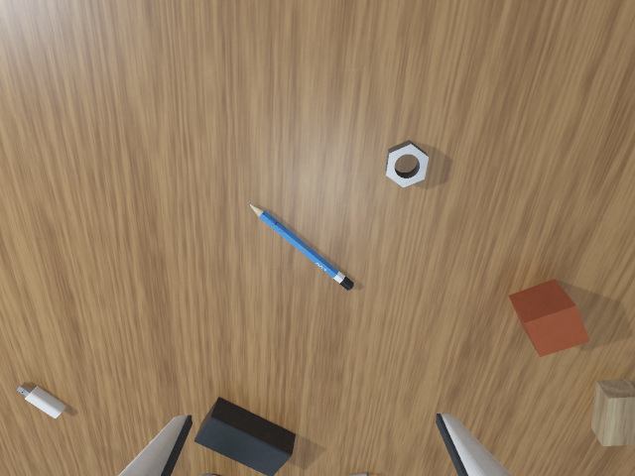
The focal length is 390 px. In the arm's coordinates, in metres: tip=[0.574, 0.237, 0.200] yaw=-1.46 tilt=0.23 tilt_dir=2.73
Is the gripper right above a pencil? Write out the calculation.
Pencil: pixel (303, 248)
Spot straight below the gripper: (340, 225)
Error right in the image ~ -0.028 m
Error up in the image ~ -0.017 m
Image right, in the arm's axes = (cos(yaw), sin(yaw)) = (cos(-1.46), sin(-1.46)) = (0.111, -0.994)
Image up, in the arm's axes = (-sin(yaw), cos(yaw)) = (0.994, 0.111)
Move = error right * image right + error up * image up = -0.028 * (0.111, -0.994) + (-0.017) * (0.994, 0.111) = (-0.020, 0.026) m
Goal = tip + move = (0.574, 0.237) + (-0.020, 0.026) = (0.554, 0.263) m
Length of the move = sqrt((-0.020)**2 + 0.026**2) = 0.033 m
Lined up (within 0.02 m)? 0.033 >= 0.02, so no
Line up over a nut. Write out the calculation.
Nut: pixel (411, 175)
Spot straight below the gripper: (340, 225)
Error right in the image ~ 0.047 m
Error up in the image ~ 0.044 m
Image right, in the arm's axes = (cos(yaw), sin(yaw)) = (cos(-1.46), sin(-1.46)) = (0.111, -0.994)
Image up, in the arm's axes = (-sin(yaw), cos(yaw)) = (0.994, 0.111)
Move = error right * image right + error up * image up = 0.047 * (0.111, -0.994) + 0.044 * (0.994, 0.111) = (0.049, -0.042) m
Goal = tip + move = (0.574, 0.237) + (0.049, -0.042) = (0.623, 0.195) m
Length of the move = sqrt(0.049**2 + (-0.042)**2) = 0.065 m
Lined up already (within 0.02 m)? 0.065 >= 0.02, so no
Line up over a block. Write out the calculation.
Block: pixel (549, 317)
Spot straight below the gripper: (340, 225)
Error right in the image ~ 0.149 m
Error up in the image ~ -0.047 m
Image right, in the arm's axes = (cos(yaw), sin(yaw)) = (cos(-1.46), sin(-1.46)) = (0.111, -0.994)
Image up, in the arm's axes = (-sin(yaw), cos(yaw)) = (0.994, 0.111)
Move = error right * image right + error up * image up = 0.149 * (0.111, -0.994) + (-0.047) * (0.994, 0.111) = (-0.030, -0.153) m
Goal = tip + move = (0.574, 0.237) + (-0.030, -0.153) = (0.544, 0.084) m
Length of the move = sqrt((-0.030)**2 + (-0.153)**2) = 0.156 m
Lined up already (within 0.02 m)? 0.156 >= 0.02, so no
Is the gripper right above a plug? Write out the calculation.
Plug: pixel (42, 400)
Spot straight below the gripper: (340, 225)
Error right in the image ~ -0.305 m
Error up in the image ~ -0.212 m
Image right, in the arm's axes = (cos(yaw), sin(yaw)) = (cos(-1.46), sin(-1.46)) = (0.111, -0.994)
Image up, in the arm's axes = (-sin(yaw), cos(yaw)) = (0.994, 0.111)
Move = error right * image right + error up * image up = -0.305 * (0.111, -0.994) + (-0.212) * (0.994, 0.111) = (-0.245, 0.280) m
Goal = tip + move = (0.574, 0.237) + (-0.245, 0.280) = (0.329, 0.517) m
Length of the move = sqrt((-0.245)**2 + 0.280**2) = 0.372 m
Lined up (within 0.02 m)? 0.372 >= 0.02, so no
